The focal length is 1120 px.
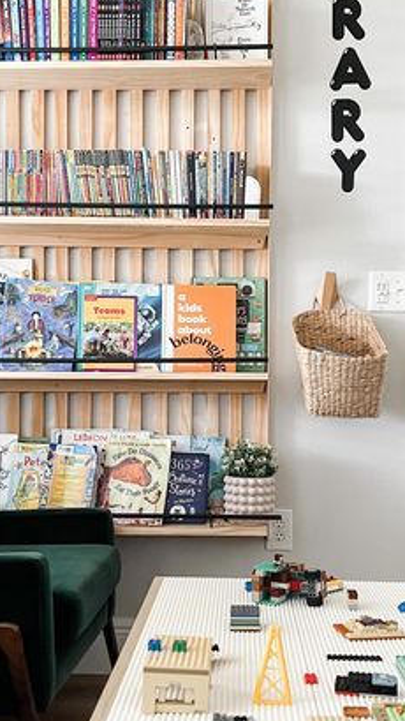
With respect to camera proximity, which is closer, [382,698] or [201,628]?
[382,698]

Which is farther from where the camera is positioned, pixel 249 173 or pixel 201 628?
pixel 249 173

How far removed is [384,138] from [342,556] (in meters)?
1.33

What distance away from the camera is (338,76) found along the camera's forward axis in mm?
3580

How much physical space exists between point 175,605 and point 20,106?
6.14 ft

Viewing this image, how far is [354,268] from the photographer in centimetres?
358

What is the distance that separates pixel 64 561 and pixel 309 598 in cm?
69

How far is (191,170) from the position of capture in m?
3.43

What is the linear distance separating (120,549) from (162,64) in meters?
1.51

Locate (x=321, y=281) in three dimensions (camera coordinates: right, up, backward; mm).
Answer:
(377, 251, -3575)

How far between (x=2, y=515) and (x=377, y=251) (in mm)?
1434

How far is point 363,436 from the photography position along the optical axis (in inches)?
140

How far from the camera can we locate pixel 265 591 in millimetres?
2516

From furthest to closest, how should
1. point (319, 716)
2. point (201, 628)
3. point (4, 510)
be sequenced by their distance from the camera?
point (4, 510) > point (201, 628) > point (319, 716)

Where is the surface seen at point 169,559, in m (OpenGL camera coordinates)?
(-0.10, -0.64, -3.57)

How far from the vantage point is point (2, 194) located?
11.3 feet

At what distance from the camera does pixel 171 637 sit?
199 centimetres

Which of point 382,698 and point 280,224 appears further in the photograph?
point 280,224

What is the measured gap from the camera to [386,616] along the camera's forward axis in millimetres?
2396

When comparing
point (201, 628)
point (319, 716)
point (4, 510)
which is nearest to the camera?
point (319, 716)

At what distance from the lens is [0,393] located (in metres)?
3.61

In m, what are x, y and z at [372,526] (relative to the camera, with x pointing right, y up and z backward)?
(0.54, -0.53, -3.57)

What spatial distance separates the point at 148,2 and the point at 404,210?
1.03m
